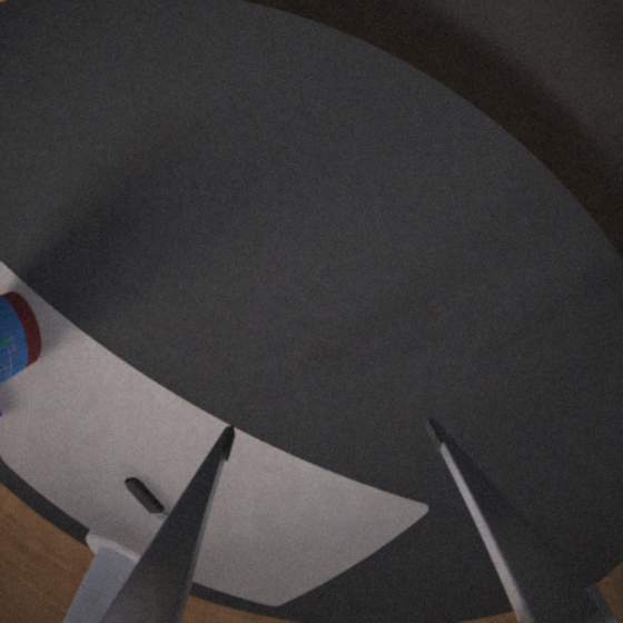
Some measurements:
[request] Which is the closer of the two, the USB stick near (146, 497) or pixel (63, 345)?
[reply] Pixel (63, 345).
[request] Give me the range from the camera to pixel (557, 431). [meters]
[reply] 0.182 meters.
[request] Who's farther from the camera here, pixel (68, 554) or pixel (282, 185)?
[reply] Pixel (68, 554).
